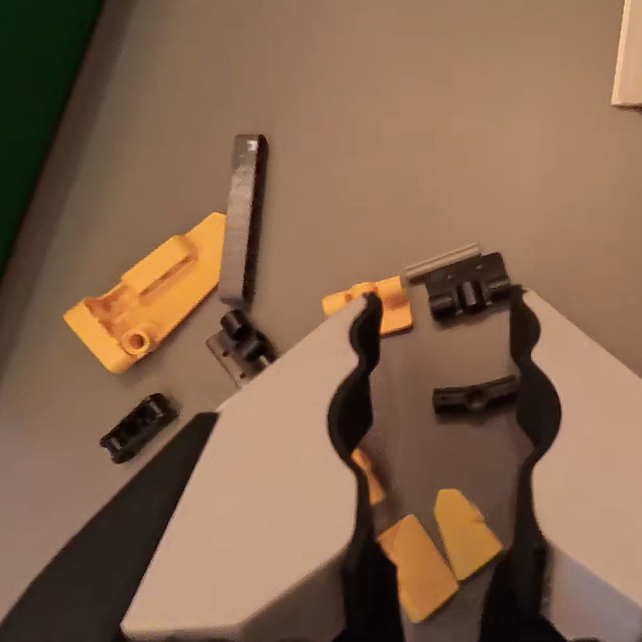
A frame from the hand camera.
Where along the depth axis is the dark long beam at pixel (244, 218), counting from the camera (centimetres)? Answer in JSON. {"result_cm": 18.6}
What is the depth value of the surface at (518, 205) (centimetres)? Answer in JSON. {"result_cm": 16.3}
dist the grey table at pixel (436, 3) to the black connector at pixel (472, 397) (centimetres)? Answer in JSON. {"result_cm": 12.9}
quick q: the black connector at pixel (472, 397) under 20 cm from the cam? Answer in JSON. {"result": true}
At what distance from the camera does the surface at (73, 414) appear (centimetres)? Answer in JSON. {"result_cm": 20.2}
